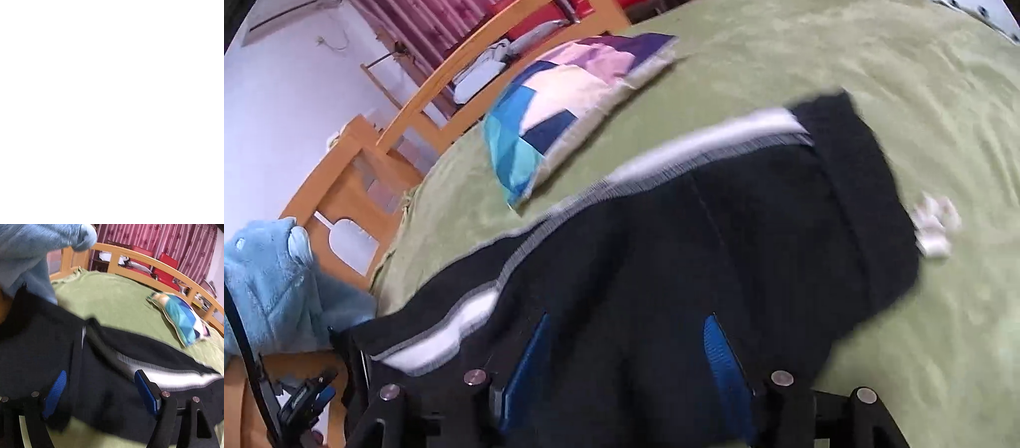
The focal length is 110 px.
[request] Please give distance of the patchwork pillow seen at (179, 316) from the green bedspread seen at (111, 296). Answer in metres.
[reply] 0.339
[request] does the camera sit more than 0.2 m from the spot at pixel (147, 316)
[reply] yes
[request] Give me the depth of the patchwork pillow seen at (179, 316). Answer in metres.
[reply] 0.445
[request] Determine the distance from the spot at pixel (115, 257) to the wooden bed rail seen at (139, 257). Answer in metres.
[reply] 0.168
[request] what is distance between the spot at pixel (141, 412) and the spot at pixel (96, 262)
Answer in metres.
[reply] 1.719
